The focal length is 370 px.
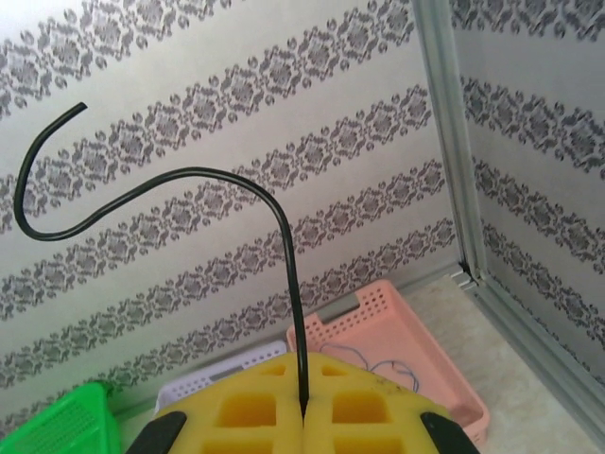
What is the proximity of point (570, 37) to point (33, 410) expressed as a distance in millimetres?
1058

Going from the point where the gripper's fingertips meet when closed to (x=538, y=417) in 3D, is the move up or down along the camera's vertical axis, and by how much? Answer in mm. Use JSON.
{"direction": "down", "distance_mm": 217}

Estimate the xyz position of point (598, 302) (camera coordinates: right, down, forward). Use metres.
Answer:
(0.372, 0.089, 0.461)

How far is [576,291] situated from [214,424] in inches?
22.97

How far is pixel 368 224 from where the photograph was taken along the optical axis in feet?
2.26

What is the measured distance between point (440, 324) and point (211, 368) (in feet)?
1.39

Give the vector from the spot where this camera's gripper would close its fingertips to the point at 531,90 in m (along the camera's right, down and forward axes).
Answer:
(0.254, -0.191, 0.315)

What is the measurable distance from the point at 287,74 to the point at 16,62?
1.123ft

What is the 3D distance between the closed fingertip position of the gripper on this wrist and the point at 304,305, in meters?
0.68

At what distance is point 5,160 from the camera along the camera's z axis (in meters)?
0.51

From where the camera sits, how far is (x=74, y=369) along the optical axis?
2.386 ft

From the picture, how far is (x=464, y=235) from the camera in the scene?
721 millimetres

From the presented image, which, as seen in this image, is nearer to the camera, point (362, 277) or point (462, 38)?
point (462, 38)

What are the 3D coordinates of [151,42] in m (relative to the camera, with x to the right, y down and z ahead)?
(-0.195, -0.244, 0.475)

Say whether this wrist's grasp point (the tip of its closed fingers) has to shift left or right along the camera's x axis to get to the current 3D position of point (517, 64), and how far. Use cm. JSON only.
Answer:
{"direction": "right", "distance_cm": 24.1}

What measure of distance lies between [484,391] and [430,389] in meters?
0.08

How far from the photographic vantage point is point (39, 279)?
61.3 cm

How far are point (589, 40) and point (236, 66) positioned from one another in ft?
1.29

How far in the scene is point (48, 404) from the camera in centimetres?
76.0

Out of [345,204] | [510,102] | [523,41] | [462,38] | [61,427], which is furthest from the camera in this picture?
[61,427]

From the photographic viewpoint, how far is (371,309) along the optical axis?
0.70 metres

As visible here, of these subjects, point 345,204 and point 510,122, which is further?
point 345,204

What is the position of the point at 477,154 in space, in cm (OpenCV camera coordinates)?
(27.7, -12.1, 58.5)

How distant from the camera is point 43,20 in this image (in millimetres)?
443

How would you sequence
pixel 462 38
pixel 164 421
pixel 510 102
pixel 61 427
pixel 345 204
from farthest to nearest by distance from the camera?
1. pixel 61 427
2. pixel 345 204
3. pixel 462 38
4. pixel 510 102
5. pixel 164 421

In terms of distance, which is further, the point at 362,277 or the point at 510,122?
the point at 362,277

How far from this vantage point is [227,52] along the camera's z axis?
0.50 meters
